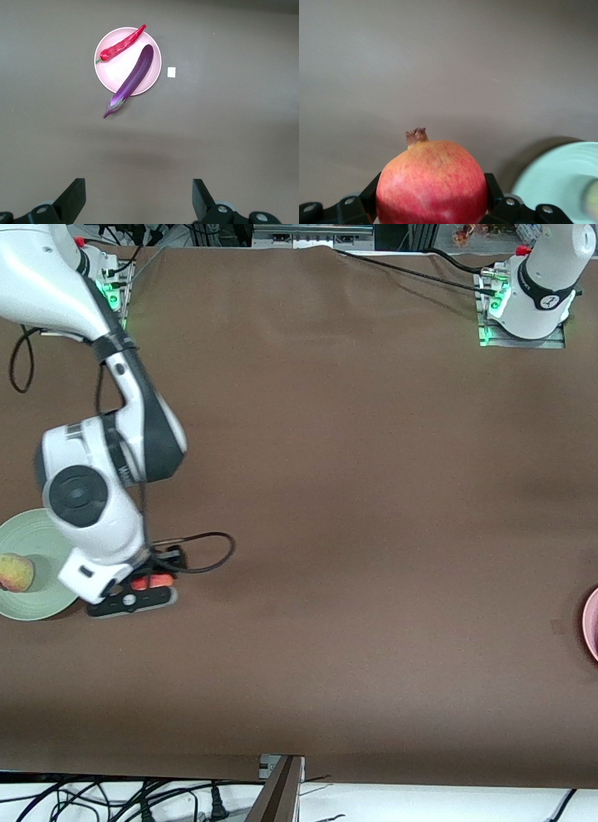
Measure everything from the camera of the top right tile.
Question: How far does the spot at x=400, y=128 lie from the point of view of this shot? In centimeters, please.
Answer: 27.4 centimeters

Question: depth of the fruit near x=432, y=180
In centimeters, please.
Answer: 11.0 centimeters

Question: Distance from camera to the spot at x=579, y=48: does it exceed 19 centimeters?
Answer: yes

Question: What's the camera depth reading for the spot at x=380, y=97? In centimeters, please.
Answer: 26.8 centimeters

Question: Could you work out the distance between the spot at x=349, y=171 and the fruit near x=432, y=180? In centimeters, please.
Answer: 22.5 centimeters

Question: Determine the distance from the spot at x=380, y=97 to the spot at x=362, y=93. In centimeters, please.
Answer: 2.7 centimeters

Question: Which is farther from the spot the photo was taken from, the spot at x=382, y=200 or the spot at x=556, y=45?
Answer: the spot at x=556, y=45

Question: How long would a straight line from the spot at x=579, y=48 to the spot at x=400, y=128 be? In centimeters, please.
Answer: 30.3 centimeters

